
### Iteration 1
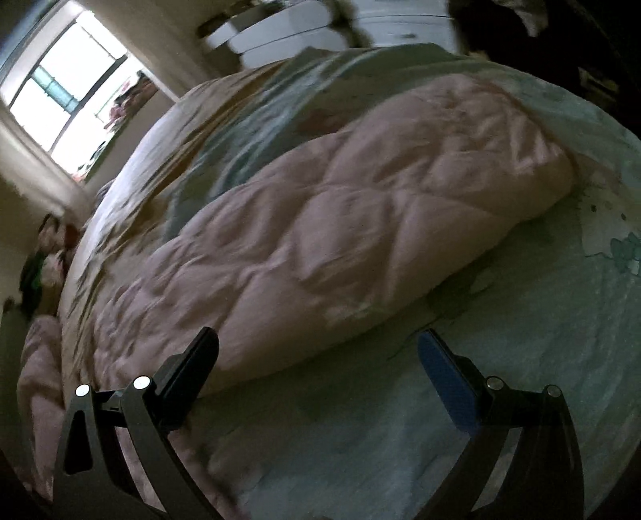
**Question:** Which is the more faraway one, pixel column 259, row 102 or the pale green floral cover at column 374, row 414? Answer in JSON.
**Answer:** {"value": "pixel column 259, row 102"}

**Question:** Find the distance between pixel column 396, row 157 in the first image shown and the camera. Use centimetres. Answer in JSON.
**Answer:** {"value_cm": 14.3}

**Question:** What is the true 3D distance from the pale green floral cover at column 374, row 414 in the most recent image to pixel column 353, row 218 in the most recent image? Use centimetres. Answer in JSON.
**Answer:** {"value_cm": 11.1}


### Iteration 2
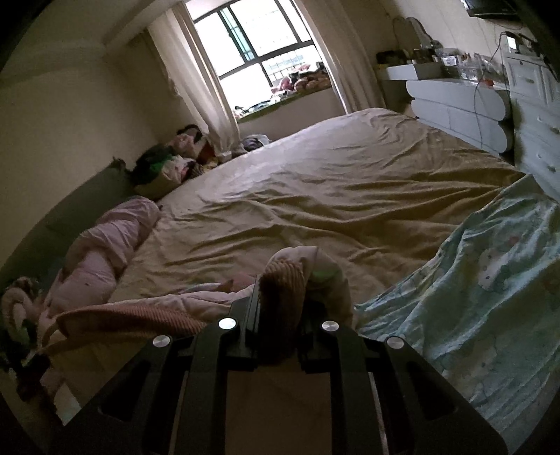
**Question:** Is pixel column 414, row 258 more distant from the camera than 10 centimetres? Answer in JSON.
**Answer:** {"value": true}

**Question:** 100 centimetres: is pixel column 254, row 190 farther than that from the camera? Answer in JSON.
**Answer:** {"value": false}

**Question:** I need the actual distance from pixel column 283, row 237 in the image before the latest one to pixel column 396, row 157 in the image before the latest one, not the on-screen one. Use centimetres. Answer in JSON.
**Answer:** {"value_cm": 9.1}

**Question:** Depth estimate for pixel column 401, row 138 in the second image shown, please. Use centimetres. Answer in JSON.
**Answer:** {"value_cm": 64.0}

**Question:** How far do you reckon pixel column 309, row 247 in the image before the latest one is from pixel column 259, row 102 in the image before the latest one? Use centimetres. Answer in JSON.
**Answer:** {"value_cm": 32.8}

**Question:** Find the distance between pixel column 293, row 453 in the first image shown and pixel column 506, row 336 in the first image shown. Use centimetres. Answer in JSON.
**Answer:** {"value_cm": 14.1}

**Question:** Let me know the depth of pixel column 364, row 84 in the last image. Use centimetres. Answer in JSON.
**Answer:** {"value_cm": 187.4}

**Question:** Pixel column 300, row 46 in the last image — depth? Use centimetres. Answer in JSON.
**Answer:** {"value_cm": 222.8}

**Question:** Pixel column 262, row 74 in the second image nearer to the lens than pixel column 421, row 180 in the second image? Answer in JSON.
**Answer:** {"value": false}

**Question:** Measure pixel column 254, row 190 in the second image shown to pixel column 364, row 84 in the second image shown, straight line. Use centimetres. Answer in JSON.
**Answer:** {"value_cm": 212.0}

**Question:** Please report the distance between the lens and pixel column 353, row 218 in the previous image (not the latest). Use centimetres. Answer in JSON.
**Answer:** {"value_cm": 14.1}

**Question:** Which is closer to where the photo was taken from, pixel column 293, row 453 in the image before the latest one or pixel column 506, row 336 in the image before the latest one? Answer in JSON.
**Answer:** {"value": "pixel column 506, row 336 in the image before the latest one"}

